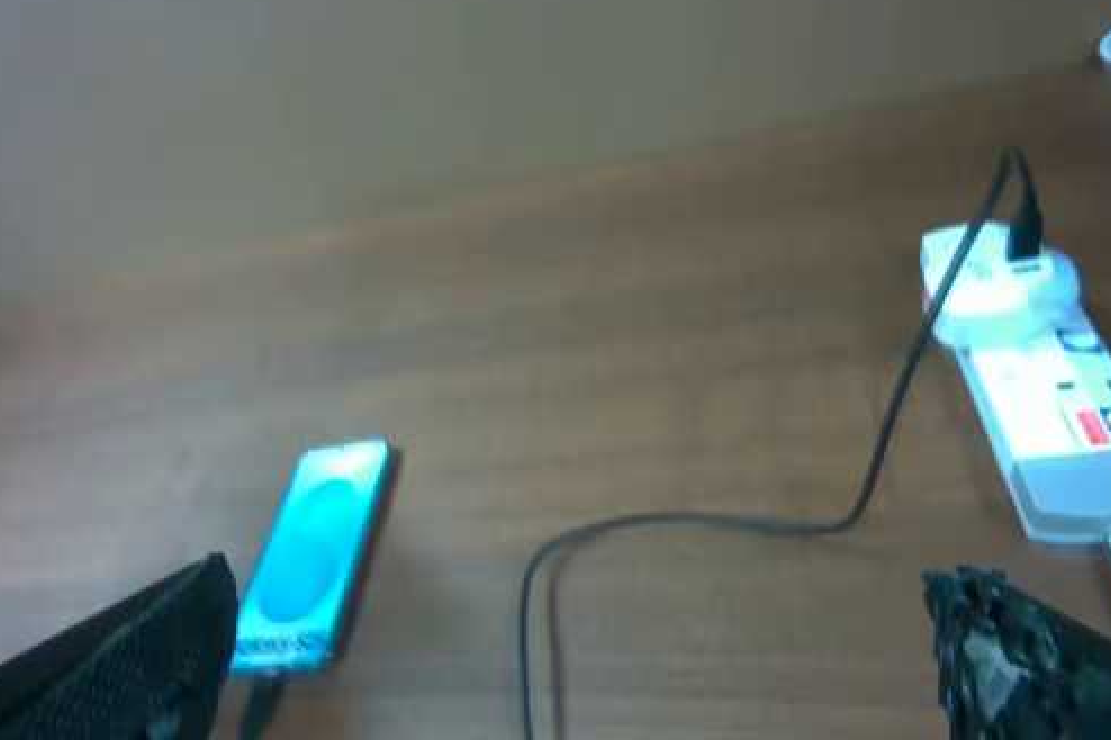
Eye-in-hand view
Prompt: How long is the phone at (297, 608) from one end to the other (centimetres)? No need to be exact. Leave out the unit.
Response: 14

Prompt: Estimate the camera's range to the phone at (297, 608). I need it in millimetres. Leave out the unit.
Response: 399

